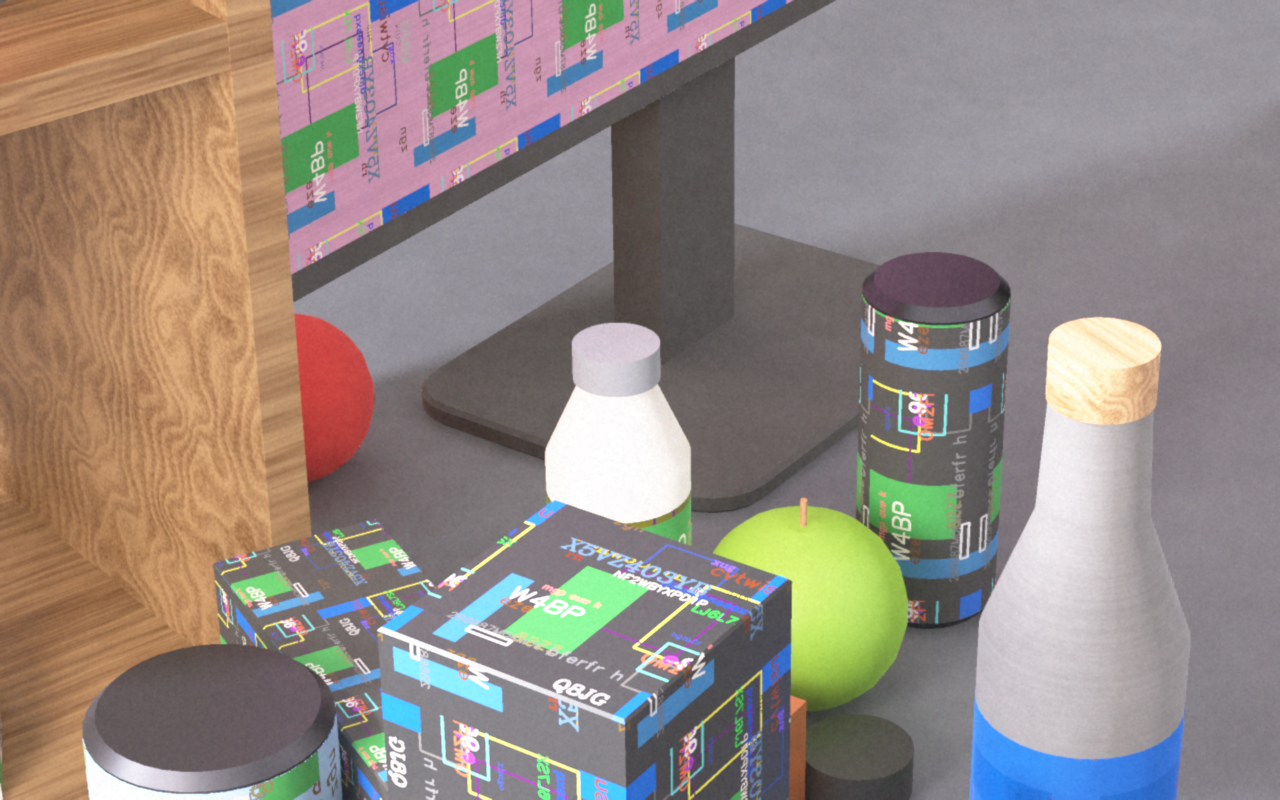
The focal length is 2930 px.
(1) The bottle at <1086, 597> vs the spot at <341, 438>: is the first one farther from the camera?
Solution: no
(2) Need depth of the spot at <811, 373> from the camera. In centimeters, please.
Solution: 124.6 centimetres
(3) What depth would a depth sensor at the camera report for the monitor at <517, 100>? In centimeters, please.
Solution: 109.8 centimetres
(4) distance the bottle at <1086, 597> and the can at <934, 427>
In centimeters, please.
Solution: 24.3 centimetres
(5) Does the spot at <872, 583> or the spot at <673, 98> sit farther from the camera?
Solution: the spot at <673, 98>
